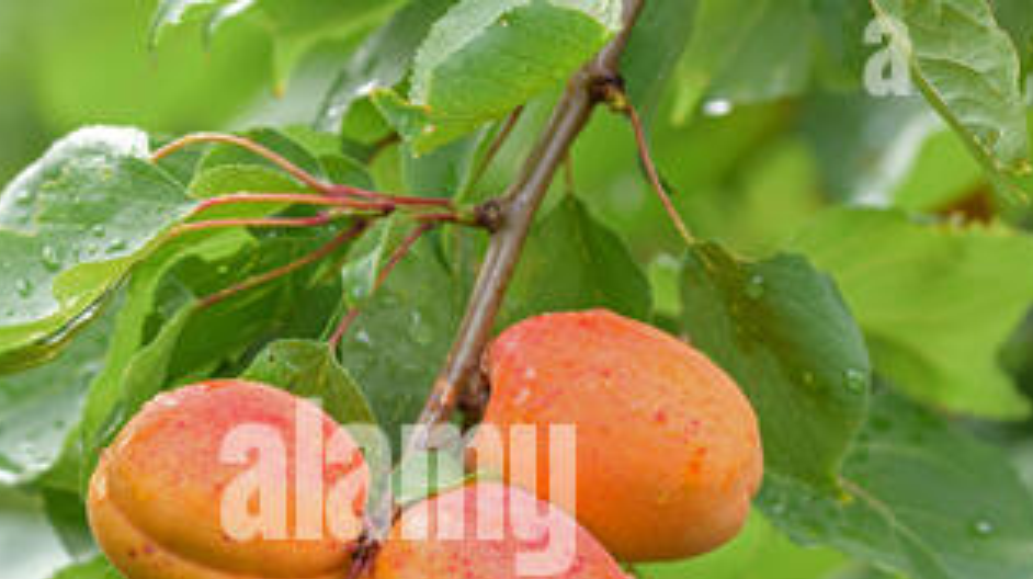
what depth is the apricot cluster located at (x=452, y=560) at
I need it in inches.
about 17.7in

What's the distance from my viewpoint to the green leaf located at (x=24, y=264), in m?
about 0.483m

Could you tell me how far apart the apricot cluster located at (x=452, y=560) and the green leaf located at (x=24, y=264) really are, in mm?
about 92mm

